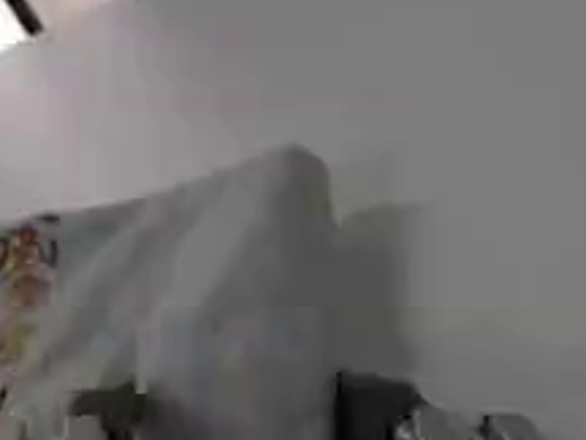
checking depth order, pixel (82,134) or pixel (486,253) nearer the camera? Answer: Pixel (486,253)
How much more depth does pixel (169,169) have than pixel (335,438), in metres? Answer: 0.171 m
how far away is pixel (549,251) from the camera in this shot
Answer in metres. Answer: 0.256 m
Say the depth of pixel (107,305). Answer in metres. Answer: 0.285 m
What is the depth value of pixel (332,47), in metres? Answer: 0.400 m
